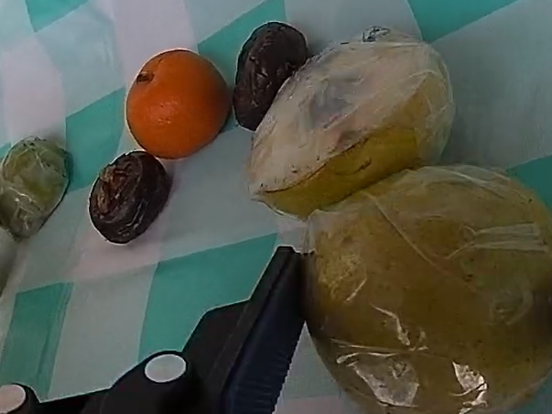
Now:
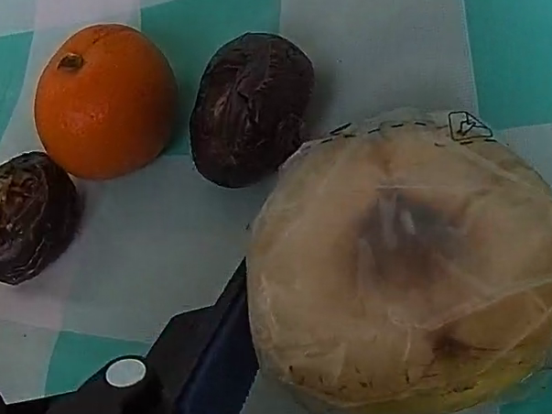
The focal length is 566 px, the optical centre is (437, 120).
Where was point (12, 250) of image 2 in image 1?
[121, 212]
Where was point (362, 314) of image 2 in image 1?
[307, 142]
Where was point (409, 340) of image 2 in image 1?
[332, 148]
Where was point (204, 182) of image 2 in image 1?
[250, 139]
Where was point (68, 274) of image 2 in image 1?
[163, 225]
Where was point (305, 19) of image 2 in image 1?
[301, 13]
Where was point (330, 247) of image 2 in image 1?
[294, 116]
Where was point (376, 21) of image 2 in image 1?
out of view
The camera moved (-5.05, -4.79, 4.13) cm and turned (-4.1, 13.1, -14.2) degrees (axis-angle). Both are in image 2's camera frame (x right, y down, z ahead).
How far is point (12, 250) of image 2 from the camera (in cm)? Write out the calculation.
Same point in image 1: (121, 212)
Lens distortion: too large to triangulate
Depth ≈ 11.7 cm
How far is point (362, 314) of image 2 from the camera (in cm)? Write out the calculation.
Same point in image 1: (307, 142)
Lens distortion: too large to triangulate
Depth ≈ 8.8 cm
